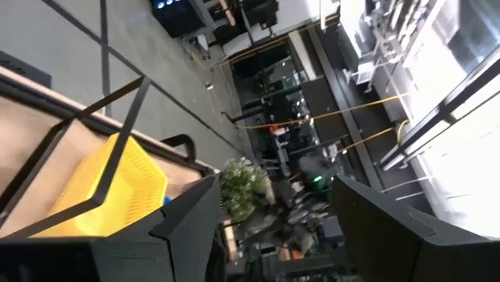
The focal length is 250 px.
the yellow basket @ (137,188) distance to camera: 40.3 cm
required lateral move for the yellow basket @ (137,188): Left
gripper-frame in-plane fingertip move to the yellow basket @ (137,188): Left: 19.4 cm, down: 14.9 cm
